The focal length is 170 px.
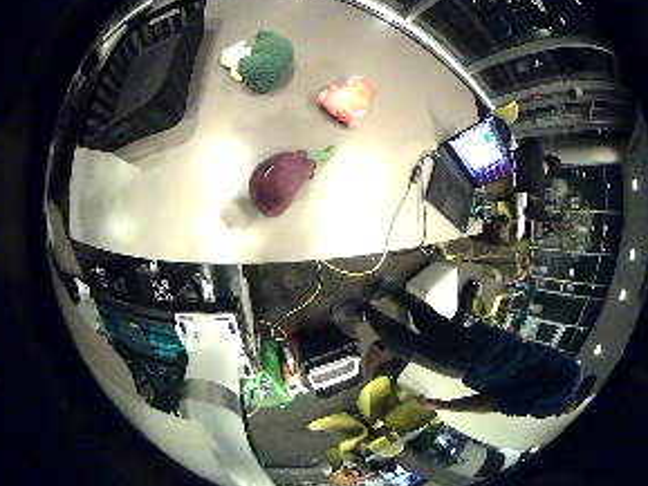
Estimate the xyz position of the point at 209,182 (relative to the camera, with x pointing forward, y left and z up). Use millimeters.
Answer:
(292, 235, 109)

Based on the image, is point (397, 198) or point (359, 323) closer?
point (397, 198)

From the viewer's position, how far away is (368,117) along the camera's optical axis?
0.37 metres

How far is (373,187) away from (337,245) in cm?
18.2

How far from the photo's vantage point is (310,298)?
3.810 ft

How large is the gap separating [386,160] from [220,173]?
0.42 meters

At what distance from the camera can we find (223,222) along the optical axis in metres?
0.32

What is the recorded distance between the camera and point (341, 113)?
0.30 m

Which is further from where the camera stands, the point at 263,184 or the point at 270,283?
the point at 270,283

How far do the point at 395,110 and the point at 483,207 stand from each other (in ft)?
2.19

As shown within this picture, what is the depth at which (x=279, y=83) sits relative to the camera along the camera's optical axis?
0.28 meters

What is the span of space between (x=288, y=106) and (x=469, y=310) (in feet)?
9.45

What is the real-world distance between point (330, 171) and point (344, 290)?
1.04 metres

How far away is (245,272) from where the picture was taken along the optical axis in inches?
39.55

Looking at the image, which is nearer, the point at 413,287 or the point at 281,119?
the point at 281,119

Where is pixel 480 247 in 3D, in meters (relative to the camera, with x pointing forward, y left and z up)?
(1.120, -1.386, -0.110)

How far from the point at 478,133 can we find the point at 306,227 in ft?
2.20

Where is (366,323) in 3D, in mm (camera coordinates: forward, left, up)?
(1389, -346, -713)

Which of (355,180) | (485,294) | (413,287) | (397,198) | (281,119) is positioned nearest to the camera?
(281,119)

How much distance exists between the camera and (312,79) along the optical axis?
0.30m

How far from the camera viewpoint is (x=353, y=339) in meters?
1.02

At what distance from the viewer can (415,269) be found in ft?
4.87

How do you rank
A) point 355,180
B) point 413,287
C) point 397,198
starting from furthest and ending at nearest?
point 413,287 → point 397,198 → point 355,180
